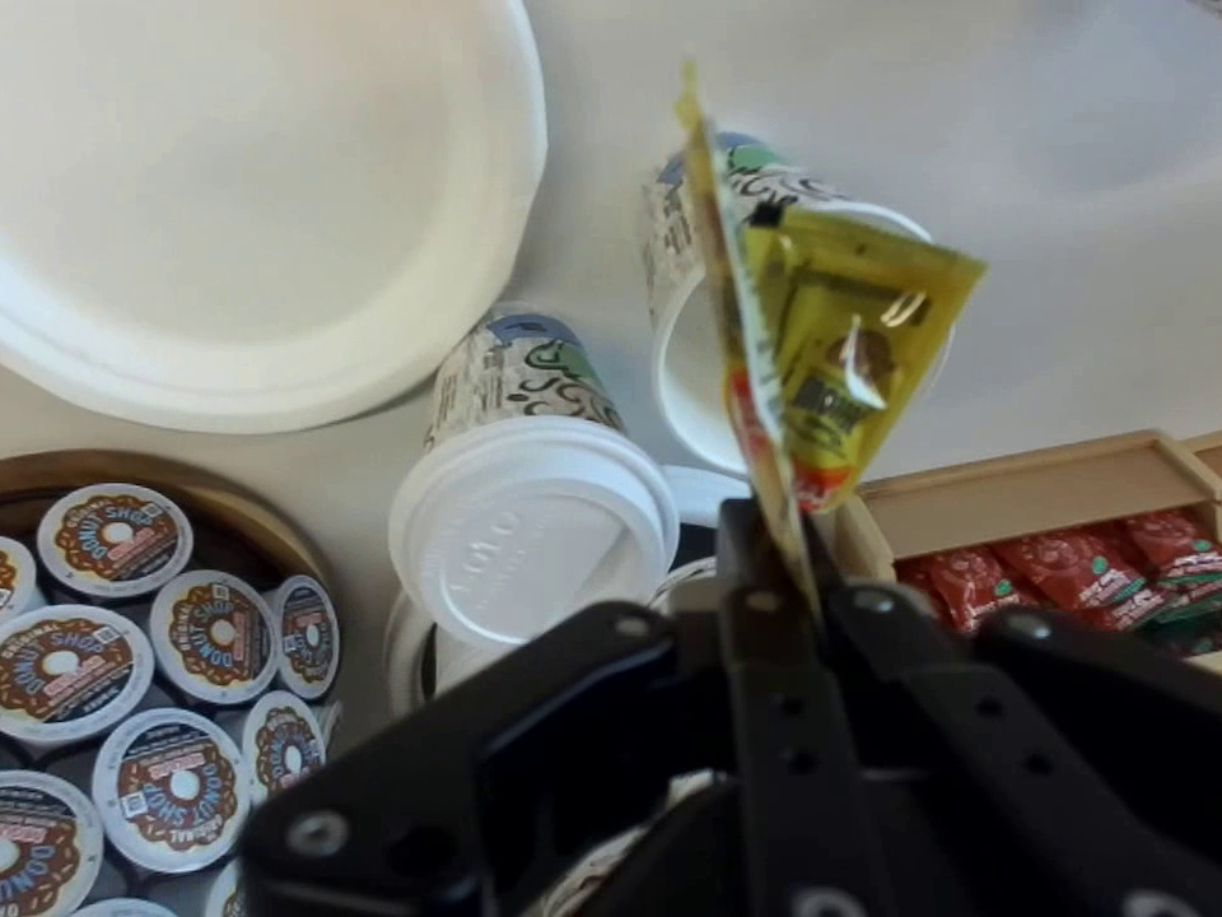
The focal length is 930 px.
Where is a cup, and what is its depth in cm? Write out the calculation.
Position in the image: (530, 526)
Opposite edges: (394, 566), (620, 424)
Size in the image = √((620 - 394)² + (566 - 424)²) = 267 px
Physical size ≈ 8.1 cm
Depth = focal length · physical size / size in the image = 930 · 8.1 / 267 = 28.2 cm
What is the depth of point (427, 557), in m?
0.28
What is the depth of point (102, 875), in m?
0.26
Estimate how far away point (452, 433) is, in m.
0.29
